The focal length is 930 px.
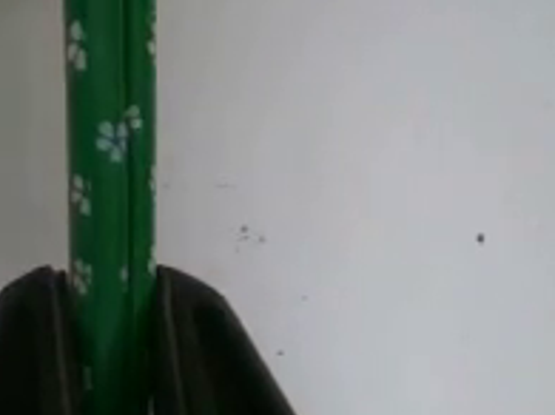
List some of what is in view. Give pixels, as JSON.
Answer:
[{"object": "chopsticks", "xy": [101, 66]}]

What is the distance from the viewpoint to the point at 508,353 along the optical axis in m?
0.242

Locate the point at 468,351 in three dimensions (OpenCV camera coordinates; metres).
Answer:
(0.044, 0.035, 0.238)

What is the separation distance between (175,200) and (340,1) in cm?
5.0

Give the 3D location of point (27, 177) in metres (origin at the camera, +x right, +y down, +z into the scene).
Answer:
(-0.051, -0.007, 0.188)

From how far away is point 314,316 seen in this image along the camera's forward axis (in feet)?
0.727

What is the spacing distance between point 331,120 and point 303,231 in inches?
0.98

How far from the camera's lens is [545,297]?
239 millimetres

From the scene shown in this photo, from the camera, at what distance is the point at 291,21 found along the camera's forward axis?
0.193 metres

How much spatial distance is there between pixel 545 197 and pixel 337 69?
0.059 metres

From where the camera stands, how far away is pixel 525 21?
209 millimetres

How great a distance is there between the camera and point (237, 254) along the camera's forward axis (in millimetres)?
209

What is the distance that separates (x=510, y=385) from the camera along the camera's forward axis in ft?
0.811

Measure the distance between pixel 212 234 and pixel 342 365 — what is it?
5.0cm

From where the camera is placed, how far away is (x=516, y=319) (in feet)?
0.784
